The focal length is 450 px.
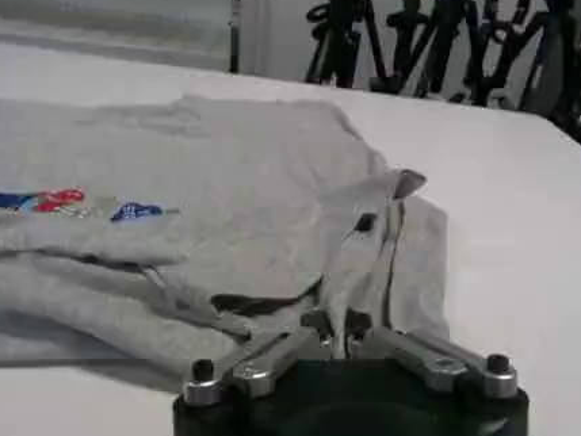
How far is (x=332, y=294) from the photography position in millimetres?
240

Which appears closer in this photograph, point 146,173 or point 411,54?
point 146,173

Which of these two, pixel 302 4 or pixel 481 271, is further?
pixel 302 4

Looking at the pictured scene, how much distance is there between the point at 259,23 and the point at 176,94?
3.108 feet

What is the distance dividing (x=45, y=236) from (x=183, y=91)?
34.7cm

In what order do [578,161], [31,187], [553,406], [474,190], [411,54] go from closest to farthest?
[553,406], [31,187], [474,190], [578,161], [411,54]

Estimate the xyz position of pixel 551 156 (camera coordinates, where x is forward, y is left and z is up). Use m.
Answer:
(0.498, -0.304, 0.072)

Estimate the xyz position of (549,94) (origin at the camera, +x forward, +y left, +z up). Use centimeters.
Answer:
(112.4, -67.7, 32.4)

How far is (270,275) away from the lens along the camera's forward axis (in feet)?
0.82

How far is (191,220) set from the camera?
30.5 cm

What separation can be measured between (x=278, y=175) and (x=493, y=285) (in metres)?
0.19

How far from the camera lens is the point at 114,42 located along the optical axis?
103.1 centimetres

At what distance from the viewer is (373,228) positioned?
0.978 feet

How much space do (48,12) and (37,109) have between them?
3.186 feet

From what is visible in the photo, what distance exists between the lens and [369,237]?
0.945 ft

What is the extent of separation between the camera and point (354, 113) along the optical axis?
55.6cm

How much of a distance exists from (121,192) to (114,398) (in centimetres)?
17.3

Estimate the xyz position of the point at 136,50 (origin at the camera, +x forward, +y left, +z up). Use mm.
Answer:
(997, 331, 360)

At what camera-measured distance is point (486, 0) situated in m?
1.16

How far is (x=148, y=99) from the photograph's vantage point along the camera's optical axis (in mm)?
529

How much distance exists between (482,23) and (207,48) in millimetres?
722

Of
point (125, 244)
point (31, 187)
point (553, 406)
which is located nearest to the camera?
point (553, 406)

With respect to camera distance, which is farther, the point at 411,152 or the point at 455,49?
the point at 455,49
